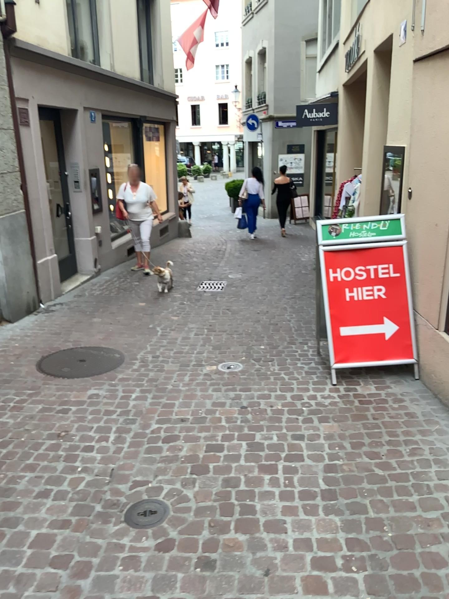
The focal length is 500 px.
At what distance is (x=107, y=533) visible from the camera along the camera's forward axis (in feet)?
7.23

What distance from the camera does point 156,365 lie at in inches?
163

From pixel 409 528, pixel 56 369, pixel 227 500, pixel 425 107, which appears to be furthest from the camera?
pixel 56 369

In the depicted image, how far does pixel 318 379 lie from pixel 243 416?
0.83 metres

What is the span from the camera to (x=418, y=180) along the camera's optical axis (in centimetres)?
360

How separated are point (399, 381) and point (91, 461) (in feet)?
7.18

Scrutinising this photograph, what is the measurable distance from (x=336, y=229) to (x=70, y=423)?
2.31 meters

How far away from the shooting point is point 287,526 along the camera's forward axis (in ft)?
7.15

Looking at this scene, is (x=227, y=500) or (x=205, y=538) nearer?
(x=205, y=538)

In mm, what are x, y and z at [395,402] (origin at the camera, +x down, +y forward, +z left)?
(714, 3260, -1119)

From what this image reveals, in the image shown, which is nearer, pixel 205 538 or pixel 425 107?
pixel 205 538

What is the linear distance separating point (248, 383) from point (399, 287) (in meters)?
1.32

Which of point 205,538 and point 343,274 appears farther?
point 343,274

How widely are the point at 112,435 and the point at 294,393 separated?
1.28 metres

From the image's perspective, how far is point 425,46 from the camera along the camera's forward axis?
3.25 meters

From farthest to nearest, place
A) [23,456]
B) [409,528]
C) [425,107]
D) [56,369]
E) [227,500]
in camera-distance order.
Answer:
[56,369] → [425,107] → [23,456] → [227,500] → [409,528]

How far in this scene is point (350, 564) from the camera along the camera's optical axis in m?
1.96

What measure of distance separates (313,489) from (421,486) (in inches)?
19.6

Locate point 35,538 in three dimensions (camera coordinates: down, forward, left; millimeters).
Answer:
(1073, 2188, 825)

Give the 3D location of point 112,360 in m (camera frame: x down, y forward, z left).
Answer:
(0.57, 4.25, 0.95)

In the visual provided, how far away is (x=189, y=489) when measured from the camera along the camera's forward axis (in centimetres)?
248

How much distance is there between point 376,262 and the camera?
12.1 feet

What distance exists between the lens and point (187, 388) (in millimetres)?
3676
